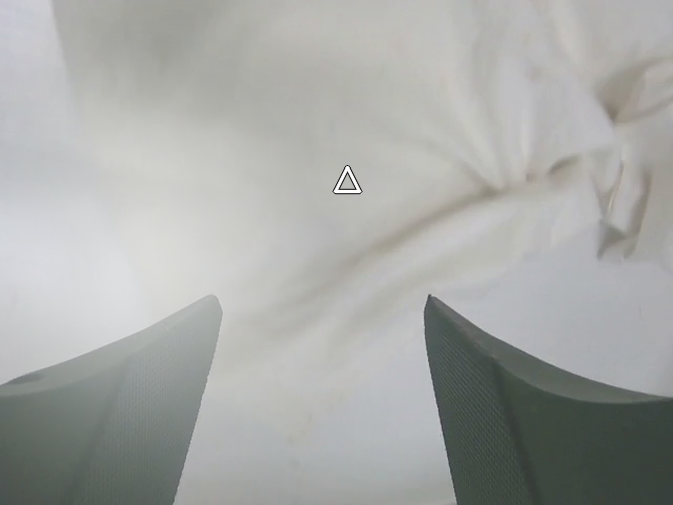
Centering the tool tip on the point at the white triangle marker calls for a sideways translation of 1.1 centimetres right.
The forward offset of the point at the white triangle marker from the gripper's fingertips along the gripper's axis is 8.5 centimetres.
